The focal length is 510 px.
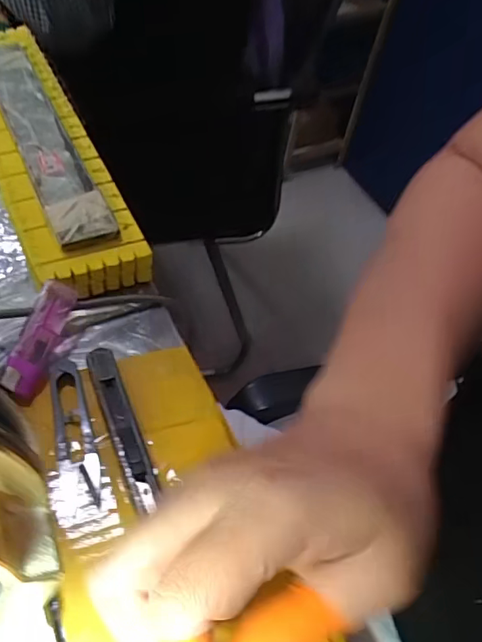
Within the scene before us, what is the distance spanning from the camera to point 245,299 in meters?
1.776

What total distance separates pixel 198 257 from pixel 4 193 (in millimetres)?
896

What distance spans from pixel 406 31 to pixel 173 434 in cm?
153.1

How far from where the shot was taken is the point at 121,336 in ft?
1.149

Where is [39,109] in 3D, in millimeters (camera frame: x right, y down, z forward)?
(-174, -165, 467)

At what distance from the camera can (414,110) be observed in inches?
66.46

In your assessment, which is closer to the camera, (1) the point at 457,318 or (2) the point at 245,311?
(1) the point at 457,318

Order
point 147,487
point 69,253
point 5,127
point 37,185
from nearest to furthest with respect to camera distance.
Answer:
point 147,487
point 69,253
point 37,185
point 5,127

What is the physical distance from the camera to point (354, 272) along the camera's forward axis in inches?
73.78

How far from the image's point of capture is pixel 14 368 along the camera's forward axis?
0.299 meters

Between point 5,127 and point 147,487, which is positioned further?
point 5,127

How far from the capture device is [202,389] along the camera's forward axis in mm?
324

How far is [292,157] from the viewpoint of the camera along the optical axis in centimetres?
171.6

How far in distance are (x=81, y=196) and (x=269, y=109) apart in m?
0.499

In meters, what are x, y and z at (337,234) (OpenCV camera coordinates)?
(0.278, -0.230, 1.843)

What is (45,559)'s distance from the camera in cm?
11.8

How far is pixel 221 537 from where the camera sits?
14.1 centimetres

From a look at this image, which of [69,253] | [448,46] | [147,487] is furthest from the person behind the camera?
[448,46]

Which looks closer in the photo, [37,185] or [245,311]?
[37,185]

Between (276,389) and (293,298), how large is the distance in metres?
1.360

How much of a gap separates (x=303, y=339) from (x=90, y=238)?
3.599 feet

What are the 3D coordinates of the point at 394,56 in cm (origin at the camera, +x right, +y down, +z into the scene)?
(35.6, -61.4, 161.6)

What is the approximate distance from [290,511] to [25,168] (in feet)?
1.221
